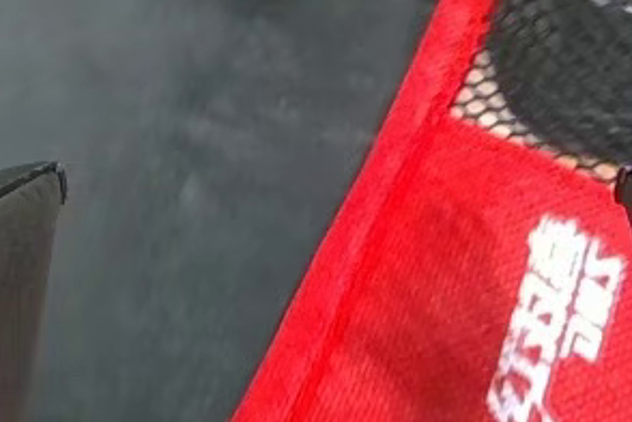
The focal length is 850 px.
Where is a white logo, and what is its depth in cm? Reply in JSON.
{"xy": [568, 289], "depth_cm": 13.7}
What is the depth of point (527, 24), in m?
0.177
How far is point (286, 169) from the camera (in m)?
0.162
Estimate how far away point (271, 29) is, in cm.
18.3
